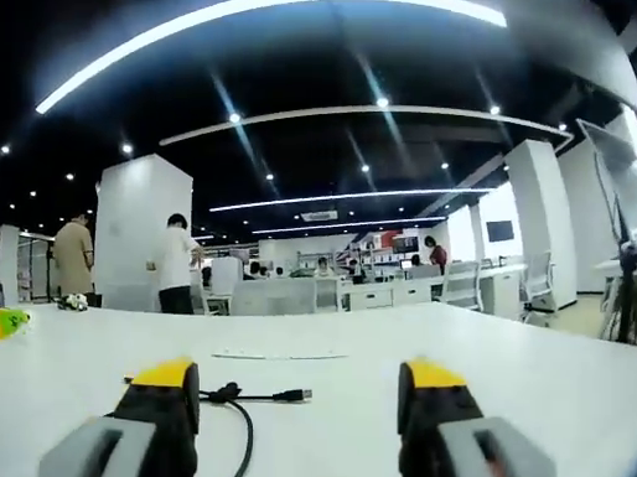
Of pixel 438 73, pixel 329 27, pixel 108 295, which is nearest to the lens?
pixel 108 295

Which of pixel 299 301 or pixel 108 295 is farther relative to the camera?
pixel 108 295

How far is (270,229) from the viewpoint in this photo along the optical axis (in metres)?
5.468

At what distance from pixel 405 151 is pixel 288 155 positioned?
203.8cm

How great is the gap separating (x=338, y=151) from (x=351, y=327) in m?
3.795

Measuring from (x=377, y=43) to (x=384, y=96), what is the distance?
2.872 feet

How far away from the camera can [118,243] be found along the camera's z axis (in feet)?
8.272

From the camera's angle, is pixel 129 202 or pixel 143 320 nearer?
pixel 143 320

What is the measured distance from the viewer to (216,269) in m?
2.571

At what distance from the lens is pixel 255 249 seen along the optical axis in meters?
5.512

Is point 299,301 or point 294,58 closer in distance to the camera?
point 299,301

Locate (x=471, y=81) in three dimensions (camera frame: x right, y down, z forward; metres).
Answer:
(1.929, -1.909, 2.364)

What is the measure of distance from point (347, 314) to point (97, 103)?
344.5 centimetres

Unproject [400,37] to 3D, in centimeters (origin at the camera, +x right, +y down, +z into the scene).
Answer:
(85.4, -194.1, 189.0)

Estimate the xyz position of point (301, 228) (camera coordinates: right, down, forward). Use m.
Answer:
(-0.349, -0.206, 5.457)

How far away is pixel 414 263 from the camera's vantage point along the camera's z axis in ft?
15.929

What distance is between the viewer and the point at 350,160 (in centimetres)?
444.0

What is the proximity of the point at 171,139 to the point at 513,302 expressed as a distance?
4540 millimetres

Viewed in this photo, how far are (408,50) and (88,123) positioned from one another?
3968 mm

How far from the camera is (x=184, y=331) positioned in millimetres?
757

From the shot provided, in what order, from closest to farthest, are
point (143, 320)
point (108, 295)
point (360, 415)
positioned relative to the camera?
point (360, 415), point (143, 320), point (108, 295)

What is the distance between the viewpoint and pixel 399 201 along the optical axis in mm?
5485

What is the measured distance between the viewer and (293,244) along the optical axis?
547.8cm
